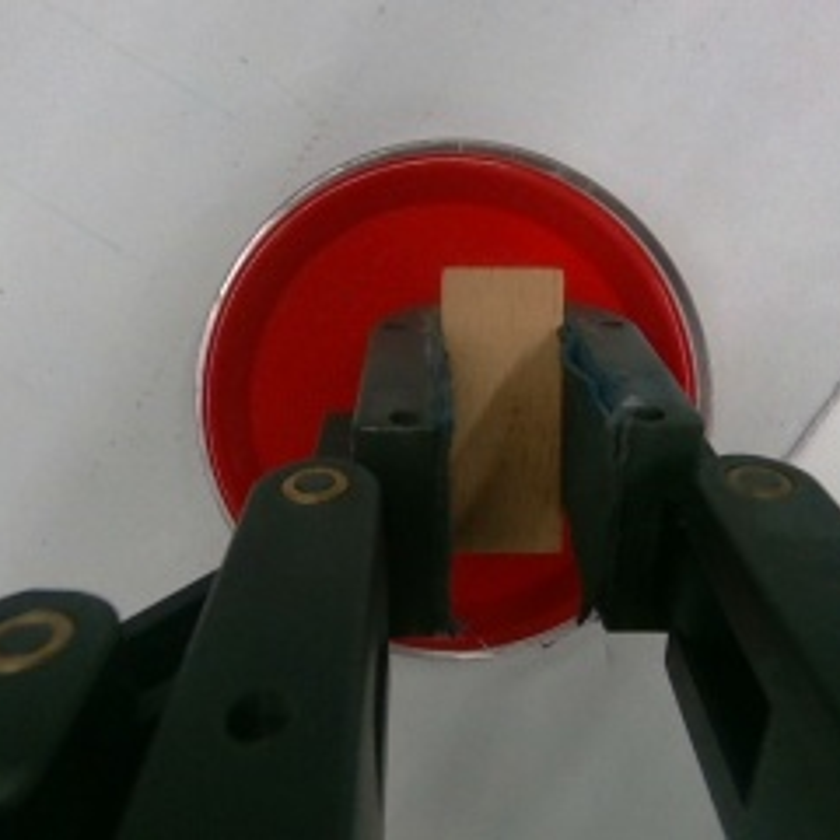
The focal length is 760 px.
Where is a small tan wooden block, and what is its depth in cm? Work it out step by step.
Pixel: (502, 302)
Edges: (502, 271), (502, 551)
Size in pixels = 551 − 271 = 280 px
Actual size ≈ 3.5 cm
Depth = focal length × actual size ÷ size in pixels = 760 × 3.5 ÷ 280 = 9.5 cm
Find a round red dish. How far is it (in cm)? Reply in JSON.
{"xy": [428, 208], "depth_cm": 11.5}
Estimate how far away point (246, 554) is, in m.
0.063
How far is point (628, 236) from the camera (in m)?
0.111
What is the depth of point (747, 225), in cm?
12.3
